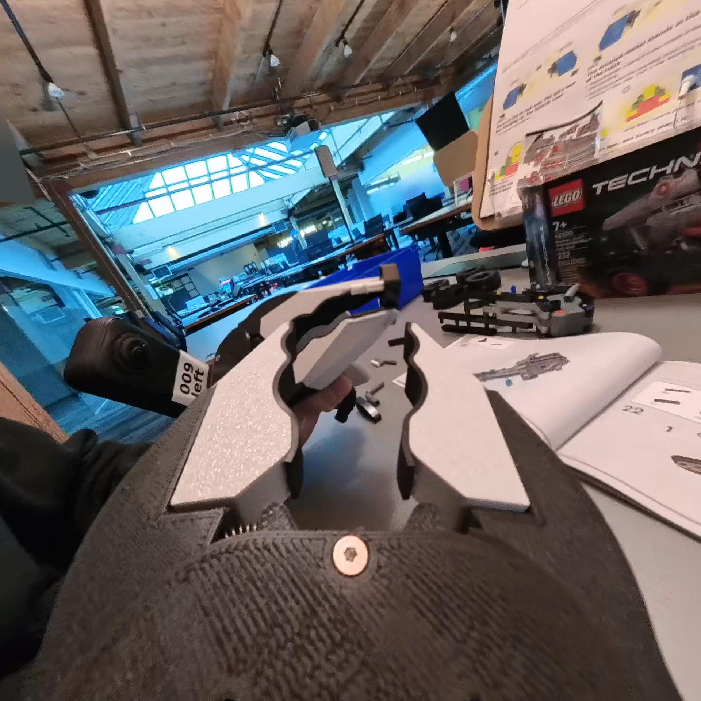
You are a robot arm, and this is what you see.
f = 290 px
Input: The spot at pixel [668, 32] is how far from the camera? Answer in a sentence.
Output: The estimated depth of the spot at pixel [668, 32] from the camera is 12.6 in.
Input: The spot at pixel [63, 107] is how far from the camera? Answer in a sentence.
Output: The estimated depth of the spot at pixel [63, 107] from the camera is 135.5 in.
Input: The spot at pixel [232, 308] is how far from the camera? Answer in a sentence.
Output: The estimated depth of the spot at pixel [232, 308] from the camera is 118.6 in.
